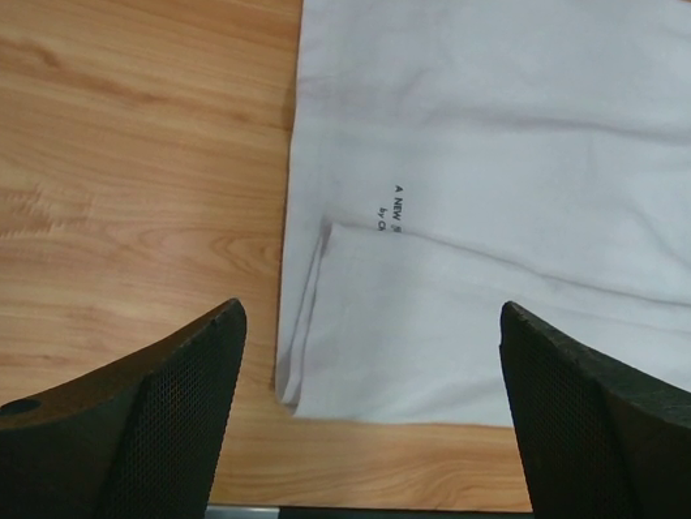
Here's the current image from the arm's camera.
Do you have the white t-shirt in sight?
Yep.

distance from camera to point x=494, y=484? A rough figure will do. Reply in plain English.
The estimated depth of point x=494, y=484 from the camera is 15 inches.

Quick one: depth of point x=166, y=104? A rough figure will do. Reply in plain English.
Along the camera's viewing axis, point x=166, y=104 is 12 inches out.

